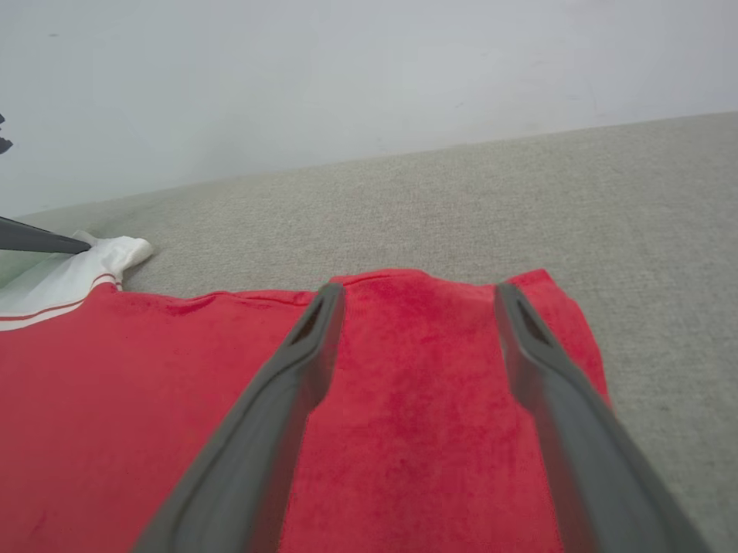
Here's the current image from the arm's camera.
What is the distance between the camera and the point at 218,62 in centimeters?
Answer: 48
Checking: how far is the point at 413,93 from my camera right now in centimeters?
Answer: 45
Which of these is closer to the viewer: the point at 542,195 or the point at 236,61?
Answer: point at 542,195
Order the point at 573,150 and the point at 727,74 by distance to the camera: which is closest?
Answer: point at 573,150
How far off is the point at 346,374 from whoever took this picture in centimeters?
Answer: 16
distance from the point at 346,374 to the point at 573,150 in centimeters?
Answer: 24
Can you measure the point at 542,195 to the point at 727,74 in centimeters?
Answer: 36
